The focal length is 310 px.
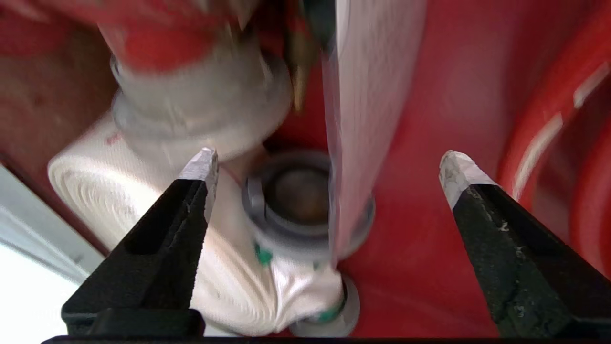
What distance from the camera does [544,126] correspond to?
0.441 feet

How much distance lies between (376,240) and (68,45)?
0.35 m

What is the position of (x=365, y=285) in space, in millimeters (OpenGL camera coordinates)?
(83, -161, -445)

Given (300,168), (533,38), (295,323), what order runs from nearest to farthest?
(533,38) → (300,168) → (295,323)

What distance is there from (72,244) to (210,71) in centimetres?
25.8

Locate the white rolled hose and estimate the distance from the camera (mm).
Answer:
(95,191), 262 mm

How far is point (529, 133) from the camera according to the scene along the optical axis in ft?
0.46

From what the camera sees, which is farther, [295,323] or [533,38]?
[295,323]

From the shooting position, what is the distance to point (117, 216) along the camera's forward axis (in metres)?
0.29

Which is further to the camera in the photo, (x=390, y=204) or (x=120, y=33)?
(x=390, y=204)

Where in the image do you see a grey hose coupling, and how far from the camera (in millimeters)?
(296,195), 256 millimeters

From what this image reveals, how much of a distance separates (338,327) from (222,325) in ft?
0.47

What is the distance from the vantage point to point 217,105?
158 mm

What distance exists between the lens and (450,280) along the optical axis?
1.185 ft

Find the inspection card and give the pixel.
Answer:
[372,96]

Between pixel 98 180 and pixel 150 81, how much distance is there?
0.14m

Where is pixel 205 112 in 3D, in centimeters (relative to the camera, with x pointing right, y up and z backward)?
(-5.2, 3.1, -15.8)

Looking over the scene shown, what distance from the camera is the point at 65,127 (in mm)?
267

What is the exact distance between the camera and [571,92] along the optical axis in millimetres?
124

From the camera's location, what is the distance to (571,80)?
122 millimetres
